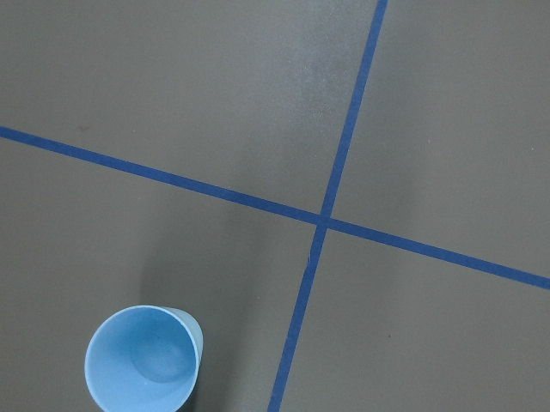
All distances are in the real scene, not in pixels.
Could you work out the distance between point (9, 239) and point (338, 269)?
11.9 inches
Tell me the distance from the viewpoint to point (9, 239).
14.3 inches
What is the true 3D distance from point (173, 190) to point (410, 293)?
9.5 inches
